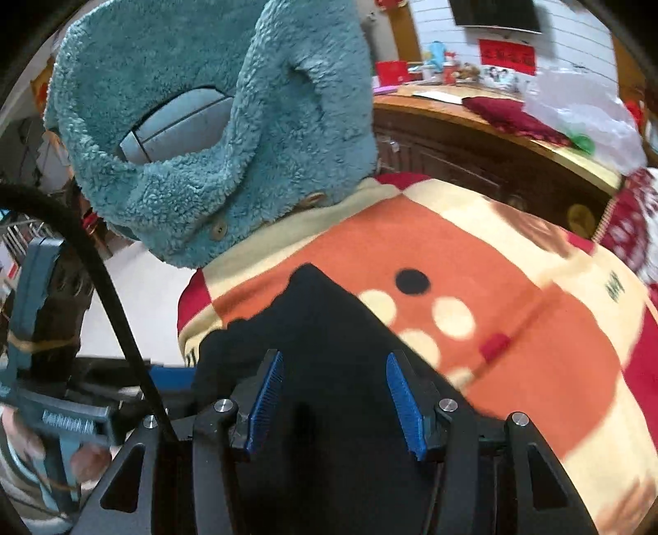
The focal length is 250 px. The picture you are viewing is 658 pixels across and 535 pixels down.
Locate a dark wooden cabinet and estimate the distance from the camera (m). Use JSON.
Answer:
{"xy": [473, 140], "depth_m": 0.513}

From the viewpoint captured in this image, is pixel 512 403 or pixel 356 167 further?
pixel 356 167

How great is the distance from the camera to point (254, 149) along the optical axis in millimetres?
231

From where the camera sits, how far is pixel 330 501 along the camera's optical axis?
10.1 centimetres

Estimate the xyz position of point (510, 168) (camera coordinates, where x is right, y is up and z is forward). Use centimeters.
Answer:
(45.2, 31.0, 46.0)

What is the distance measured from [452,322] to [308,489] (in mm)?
153

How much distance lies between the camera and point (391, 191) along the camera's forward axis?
0.979 feet

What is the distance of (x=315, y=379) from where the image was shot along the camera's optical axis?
6.14 inches

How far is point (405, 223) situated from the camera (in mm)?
257

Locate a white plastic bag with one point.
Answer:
(584,111)

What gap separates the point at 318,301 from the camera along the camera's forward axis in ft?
0.64

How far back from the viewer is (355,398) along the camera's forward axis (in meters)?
0.14

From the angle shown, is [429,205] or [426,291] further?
[429,205]

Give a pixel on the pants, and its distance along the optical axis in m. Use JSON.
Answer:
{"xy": [329, 321], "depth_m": 0.182}

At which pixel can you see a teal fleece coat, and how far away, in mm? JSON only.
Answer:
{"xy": [206, 124], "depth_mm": 245}

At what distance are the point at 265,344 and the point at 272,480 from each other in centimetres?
9.9

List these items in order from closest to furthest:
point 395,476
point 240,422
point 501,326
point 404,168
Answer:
1. point 240,422
2. point 395,476
3. point 501,326
4. point 404,168

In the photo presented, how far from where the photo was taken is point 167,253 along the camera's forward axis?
26.0 centimetres

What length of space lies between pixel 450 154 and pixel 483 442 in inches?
31.58

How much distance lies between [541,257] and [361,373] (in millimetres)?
212

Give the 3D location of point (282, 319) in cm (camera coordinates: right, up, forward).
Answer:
(-3.8, -2.2, 19.5)
